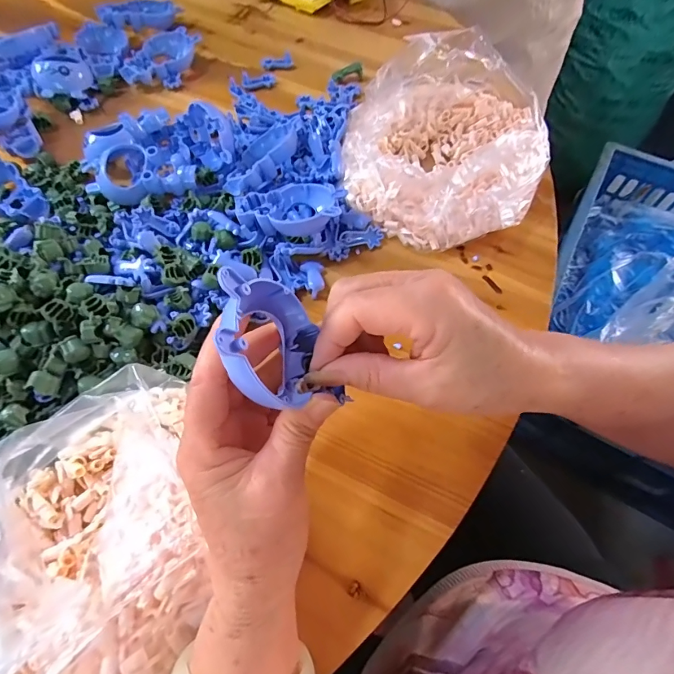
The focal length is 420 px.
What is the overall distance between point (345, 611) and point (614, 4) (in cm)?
148.7

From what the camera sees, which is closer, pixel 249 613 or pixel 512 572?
pixel 249 613

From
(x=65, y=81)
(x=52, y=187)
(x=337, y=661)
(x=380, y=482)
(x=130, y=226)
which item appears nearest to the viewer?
(x=337, y=661)

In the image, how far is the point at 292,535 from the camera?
7.53 inches

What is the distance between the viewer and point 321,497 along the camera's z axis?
28.4cm

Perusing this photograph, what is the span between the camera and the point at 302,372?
0.210 m

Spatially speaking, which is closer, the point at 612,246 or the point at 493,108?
the point at 493,108

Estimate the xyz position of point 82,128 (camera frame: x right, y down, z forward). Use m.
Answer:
(-0.291, -0.237, 0.474)

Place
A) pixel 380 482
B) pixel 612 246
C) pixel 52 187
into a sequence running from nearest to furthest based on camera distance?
pixel 380 482, pixel 52 187, pixel 612 246

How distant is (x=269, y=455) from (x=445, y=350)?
94 millimetres

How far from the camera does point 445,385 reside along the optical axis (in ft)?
0.614

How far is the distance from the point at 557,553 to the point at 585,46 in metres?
1.307

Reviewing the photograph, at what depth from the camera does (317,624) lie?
0.252 m

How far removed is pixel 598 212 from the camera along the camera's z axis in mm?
1046

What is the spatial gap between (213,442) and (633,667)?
0.232 m

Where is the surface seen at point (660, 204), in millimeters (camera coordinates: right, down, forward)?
(802, -329, 1031)

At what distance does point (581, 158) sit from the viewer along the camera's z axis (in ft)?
4.364

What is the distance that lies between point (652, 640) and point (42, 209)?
0.546 metres

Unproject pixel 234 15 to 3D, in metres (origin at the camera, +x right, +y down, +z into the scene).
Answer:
(-0.145, -0.455, 0.589)

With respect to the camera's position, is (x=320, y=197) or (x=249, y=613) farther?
(x=320, y=197)

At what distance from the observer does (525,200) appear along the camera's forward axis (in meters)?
0.383

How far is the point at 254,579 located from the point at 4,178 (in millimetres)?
454

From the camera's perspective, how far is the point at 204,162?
42.7 centimetres
